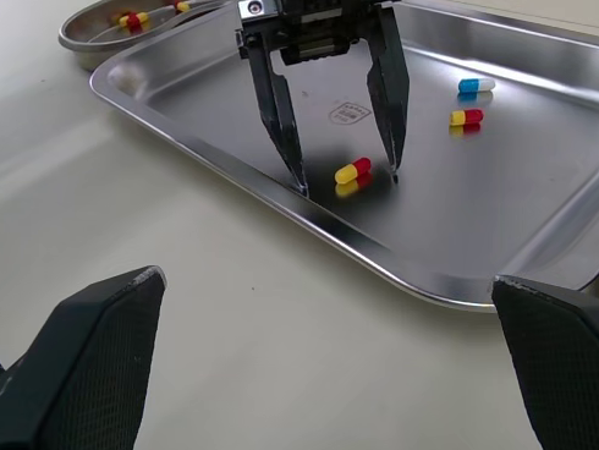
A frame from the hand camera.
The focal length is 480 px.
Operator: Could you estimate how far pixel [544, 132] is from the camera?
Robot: 24.7 cm.
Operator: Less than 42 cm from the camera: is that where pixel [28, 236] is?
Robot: Yes.
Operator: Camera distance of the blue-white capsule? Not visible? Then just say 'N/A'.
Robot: 27.9 cm.
